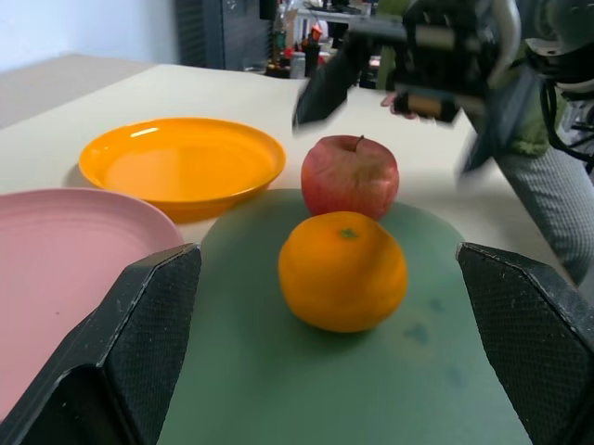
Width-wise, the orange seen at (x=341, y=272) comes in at 2.8 in.
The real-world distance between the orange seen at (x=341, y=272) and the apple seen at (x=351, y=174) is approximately 3.8 in.
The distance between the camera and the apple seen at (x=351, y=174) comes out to 10.4 in.
